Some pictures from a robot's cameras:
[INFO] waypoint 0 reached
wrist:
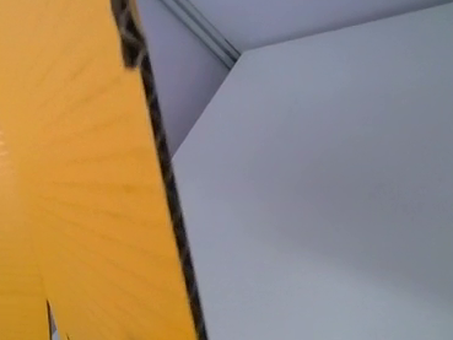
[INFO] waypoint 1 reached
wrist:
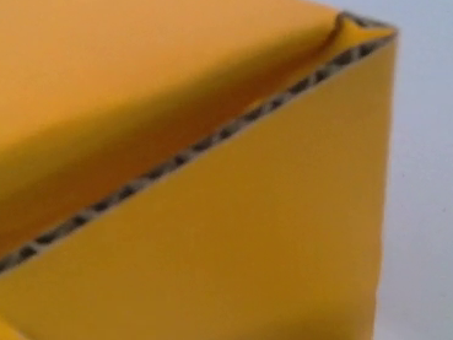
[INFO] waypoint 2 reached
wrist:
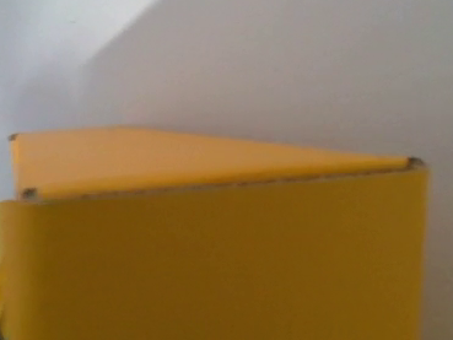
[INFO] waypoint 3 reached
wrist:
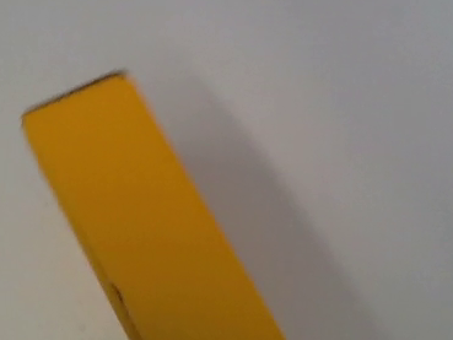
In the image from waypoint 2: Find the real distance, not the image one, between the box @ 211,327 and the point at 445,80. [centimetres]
7 cm.
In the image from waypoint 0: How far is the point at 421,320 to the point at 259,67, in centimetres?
58 cm.
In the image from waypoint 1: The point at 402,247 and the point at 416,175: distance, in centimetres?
3 cm.
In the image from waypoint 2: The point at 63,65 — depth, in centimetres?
23 cm.
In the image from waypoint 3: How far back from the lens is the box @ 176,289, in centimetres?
15 cm.
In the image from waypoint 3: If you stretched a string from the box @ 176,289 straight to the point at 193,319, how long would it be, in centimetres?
1 cm.
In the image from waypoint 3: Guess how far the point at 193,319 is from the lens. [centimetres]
15 cm.
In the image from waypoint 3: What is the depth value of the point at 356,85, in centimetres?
31 cm.
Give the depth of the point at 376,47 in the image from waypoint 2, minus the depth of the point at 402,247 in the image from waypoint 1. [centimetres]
-11 cm.
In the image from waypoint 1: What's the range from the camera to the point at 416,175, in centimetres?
23 cm.
